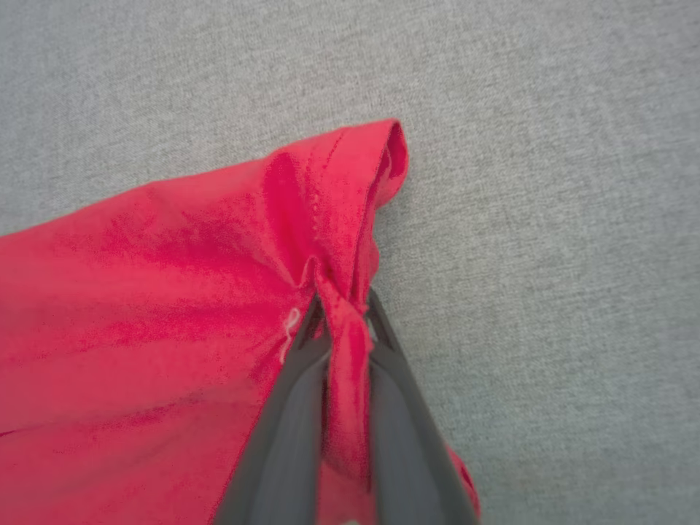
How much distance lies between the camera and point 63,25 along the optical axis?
6.81 inches

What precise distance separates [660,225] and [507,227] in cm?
4.8

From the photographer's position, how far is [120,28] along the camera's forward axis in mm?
165

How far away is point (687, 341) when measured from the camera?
0.381ft

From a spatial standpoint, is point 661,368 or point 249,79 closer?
point 661,368

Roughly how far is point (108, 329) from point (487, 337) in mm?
141

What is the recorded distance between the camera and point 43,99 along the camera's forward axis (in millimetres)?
166

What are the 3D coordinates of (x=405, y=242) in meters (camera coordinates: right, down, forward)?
(0.020, -0.007, 0.131)

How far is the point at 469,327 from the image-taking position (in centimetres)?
12.5

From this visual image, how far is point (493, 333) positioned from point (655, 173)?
7.7 centimetres

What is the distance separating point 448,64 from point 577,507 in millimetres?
162

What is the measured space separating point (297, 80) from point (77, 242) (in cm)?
11.2

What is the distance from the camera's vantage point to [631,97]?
126mm

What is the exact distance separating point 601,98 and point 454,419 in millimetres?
124

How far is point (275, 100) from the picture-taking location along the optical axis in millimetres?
145

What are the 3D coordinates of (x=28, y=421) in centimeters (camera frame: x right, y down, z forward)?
(-13.3, 6.6, 13.6)

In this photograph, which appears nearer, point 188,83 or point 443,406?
point 443,406

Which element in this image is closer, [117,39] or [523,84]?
[523,84]

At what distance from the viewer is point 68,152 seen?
0.519 ft

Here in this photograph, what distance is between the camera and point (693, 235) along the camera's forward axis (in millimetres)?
117

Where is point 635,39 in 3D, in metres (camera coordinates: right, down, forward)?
(0.103, -0.081, 0.128)
